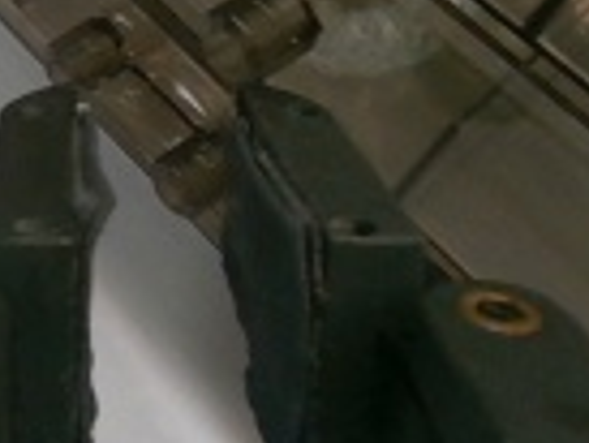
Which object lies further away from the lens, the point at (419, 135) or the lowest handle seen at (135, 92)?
the lowest handle seen at (135, 92)

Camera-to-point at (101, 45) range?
roughly 139 millimetres

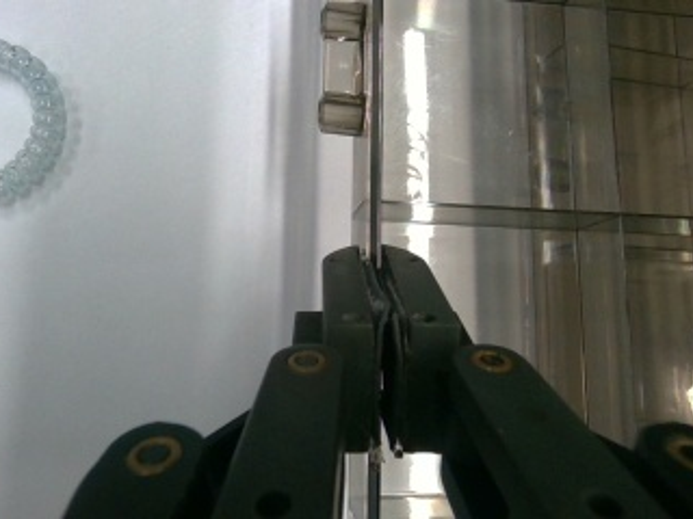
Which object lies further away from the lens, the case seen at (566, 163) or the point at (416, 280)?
the case seen at (566, 163)

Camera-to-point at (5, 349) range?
roughly 134 millimetres

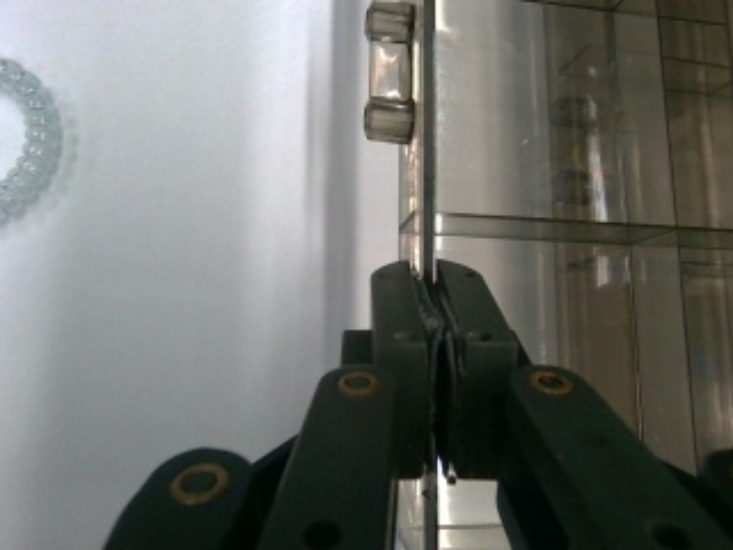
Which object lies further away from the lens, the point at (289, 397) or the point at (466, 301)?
the point at (289, 397)

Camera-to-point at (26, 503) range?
roughly 139 millimetres

